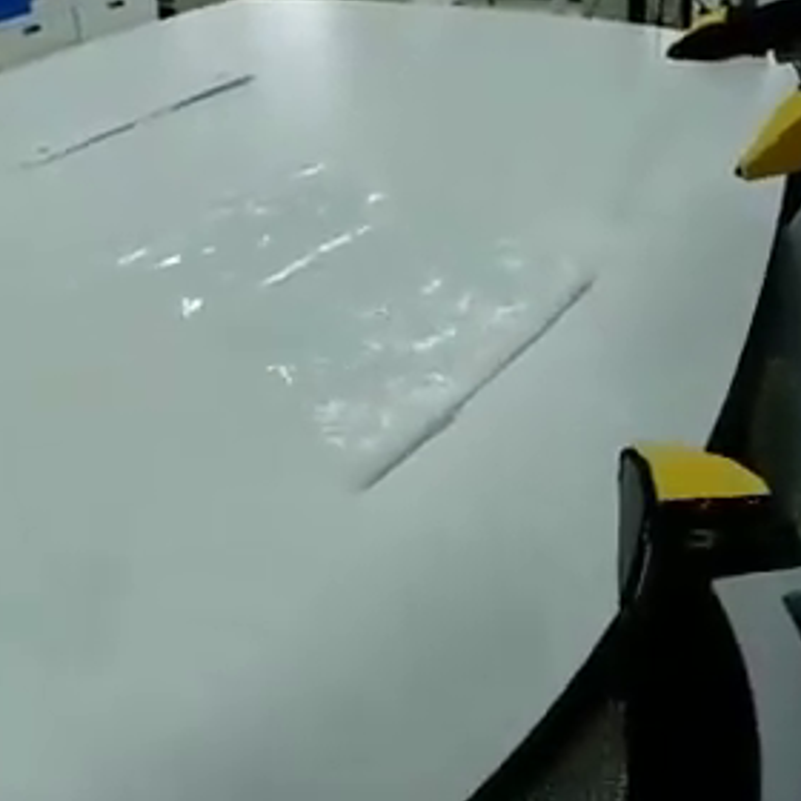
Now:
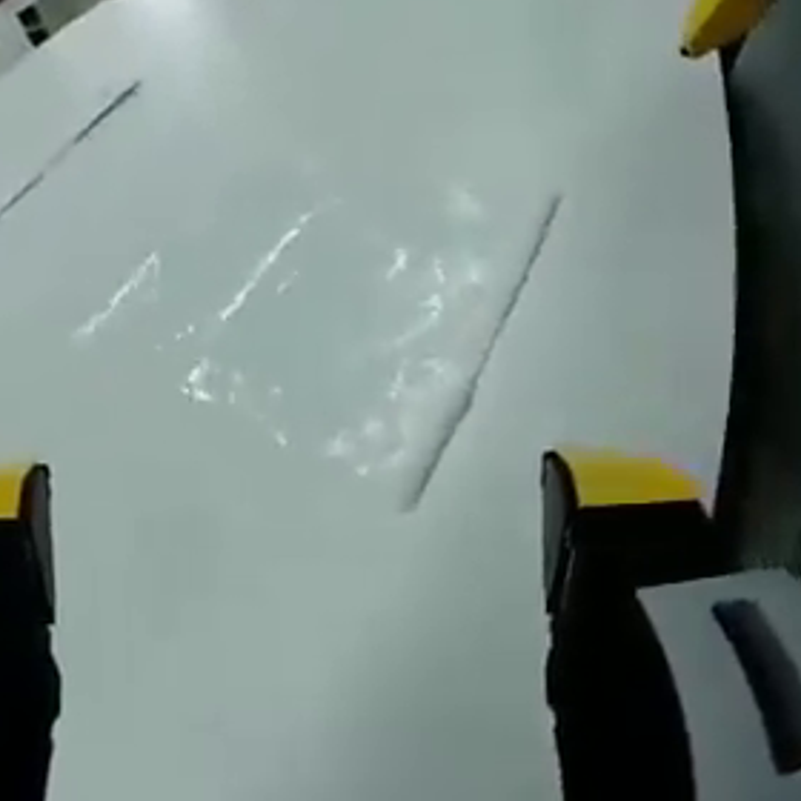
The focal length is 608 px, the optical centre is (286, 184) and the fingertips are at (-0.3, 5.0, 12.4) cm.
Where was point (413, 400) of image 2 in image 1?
[403, 400]
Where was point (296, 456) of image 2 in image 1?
[281, 418]
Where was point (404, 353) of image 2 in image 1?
[412, 360]
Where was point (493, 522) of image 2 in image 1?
[438, 524]
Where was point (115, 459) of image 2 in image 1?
[109, 379]
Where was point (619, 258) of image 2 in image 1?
[630, 339]
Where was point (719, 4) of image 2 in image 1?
[781, 136]
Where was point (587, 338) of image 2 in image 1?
[579, 396]
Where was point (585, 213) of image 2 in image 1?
[613, 292]
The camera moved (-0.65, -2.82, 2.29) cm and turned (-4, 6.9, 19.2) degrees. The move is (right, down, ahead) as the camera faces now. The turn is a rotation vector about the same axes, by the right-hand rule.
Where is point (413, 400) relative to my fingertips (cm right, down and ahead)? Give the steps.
Same point in image 1: (403, 400)
Lens distortion: small
With the camera's turn undone = (403, 400) rotated by (4, -6.9, -19.2) degrees = (383, 314)
Disparity in y = 314 - 400 = -86 px
Pixels from centre = 314 - 184 = 130 px
Depth = (focal length * move down - pixels from centre * move ahead) / disparity = (608 * (-2.82) - 130 * 2.29) / (-86) = (-1714.56 - 297.7) / (-86) = -2012.26 / (-86) = 23.4 cm
Right of the camera: about 5.2 cm
Down from the camera: about 8.8 cm
From the fingertips = (right, down, depth) - fingertips = (5.2, 8.8, 23.4) - (-0.3, 5.0, 12.4) = (5.5, 3.8, 11.0) cm
Between the fingers? no
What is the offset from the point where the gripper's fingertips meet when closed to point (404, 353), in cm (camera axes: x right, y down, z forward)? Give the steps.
Same point in image 1: (412, 360)
Lens distortion: small
With the camera's turn undone = (412, 360) rotated by (4, -6.9, -19.2) degrees = (379, 275)
Disparity in y = 275 - 353 = -78 px
Pixels from centre = 275 - 184 = 91 px
Depth = (focal length * move down - pixels from centre * move ahead) / disparity = (608 * (-2.82) - 91 * 2.29) / (-78) = (-1714.56 - 208.39) / (-78) = -1922.95 / (-78) = 24.7 cm
Right of the camera: about 5.0 cm
Down from the camera: about 7.1 cm
From the fingertips = (right, down, depth) - fingertips = (5.0, 7.1, 24.7) - (-0.3, 5.0, 12.4) = (5.3, 2.1, 12.3) cm
Between the fingers? no
